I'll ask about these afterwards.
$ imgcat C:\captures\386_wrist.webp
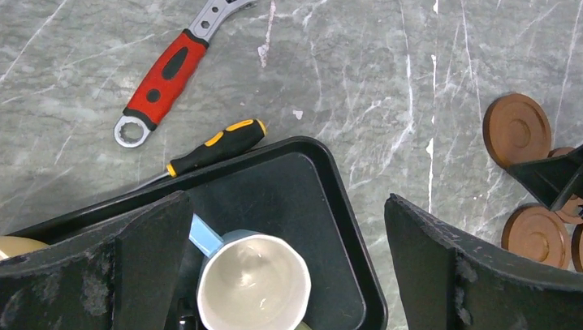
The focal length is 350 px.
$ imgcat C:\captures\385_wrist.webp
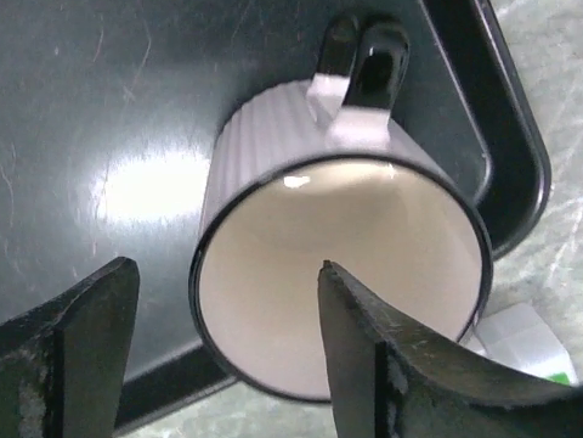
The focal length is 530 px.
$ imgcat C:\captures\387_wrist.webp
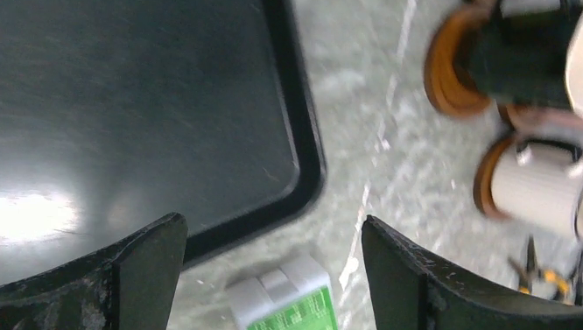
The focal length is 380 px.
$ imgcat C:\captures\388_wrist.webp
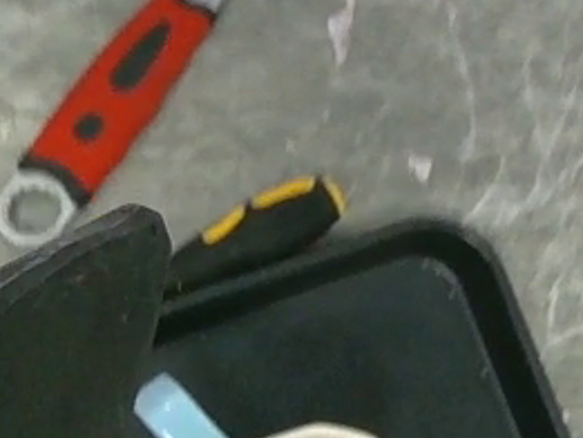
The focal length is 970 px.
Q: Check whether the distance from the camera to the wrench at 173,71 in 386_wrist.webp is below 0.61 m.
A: yes
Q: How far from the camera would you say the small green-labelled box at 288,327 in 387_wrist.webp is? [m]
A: I'd say 0.313 m.
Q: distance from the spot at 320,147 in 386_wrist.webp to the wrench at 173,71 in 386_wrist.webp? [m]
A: That's roughly 0.169 m.
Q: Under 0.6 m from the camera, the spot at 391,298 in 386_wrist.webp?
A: yes
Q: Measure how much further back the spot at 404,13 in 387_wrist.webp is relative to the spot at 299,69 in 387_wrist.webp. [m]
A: 0.055 m, approximately.
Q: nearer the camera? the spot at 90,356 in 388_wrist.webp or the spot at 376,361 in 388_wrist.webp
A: That would be the spot at 90,356 in 388_wrist.webp.
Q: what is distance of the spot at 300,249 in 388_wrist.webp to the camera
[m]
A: Somewhere near 0.433 m.
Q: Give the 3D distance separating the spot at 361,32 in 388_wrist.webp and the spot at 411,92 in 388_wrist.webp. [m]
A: The distance is about 0.040 m.
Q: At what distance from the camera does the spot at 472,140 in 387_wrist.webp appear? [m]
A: Depth: 0.412 m.
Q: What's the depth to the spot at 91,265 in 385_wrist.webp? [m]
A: I'd estimate 0.254 m.
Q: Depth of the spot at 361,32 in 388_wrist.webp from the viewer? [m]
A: Roughly 0.479 m.
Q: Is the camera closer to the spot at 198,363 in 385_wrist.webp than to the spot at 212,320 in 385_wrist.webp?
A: no
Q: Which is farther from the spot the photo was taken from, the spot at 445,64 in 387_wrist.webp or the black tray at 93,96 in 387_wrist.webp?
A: The farther one is the spot at 445,64 in 387_wrist.webp.
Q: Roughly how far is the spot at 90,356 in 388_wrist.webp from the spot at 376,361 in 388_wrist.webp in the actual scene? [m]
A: Best guess: 0.325 m.
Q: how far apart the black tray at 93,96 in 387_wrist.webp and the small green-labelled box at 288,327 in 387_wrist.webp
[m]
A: I get 0.232 m.
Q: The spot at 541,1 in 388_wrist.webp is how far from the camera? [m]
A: About 0.496 m.
